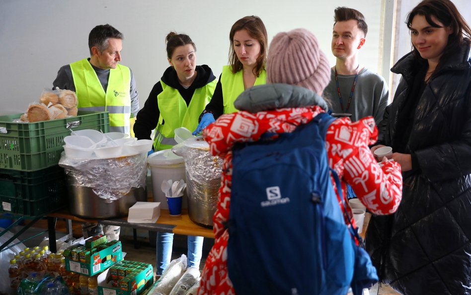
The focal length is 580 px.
Operator: what's the real distance the white plastic bucket at [165, 172] to the large metal pot at [200, 179]
Robot: 30 cm
Operator: what length is the white plastic bucket at [165, 172]
Robot: 31 cm
Operator: how long is the large metal pot at [200, 179] actually, not in the image
Robot: 43 cm
Operator: Depth estimate for the large metal pot at [200, 179], please.
Robot: 281 cm
Operator: how far away is the white plastic bucket at [165, 172] from the camera in this shot
Robot: 304 cm
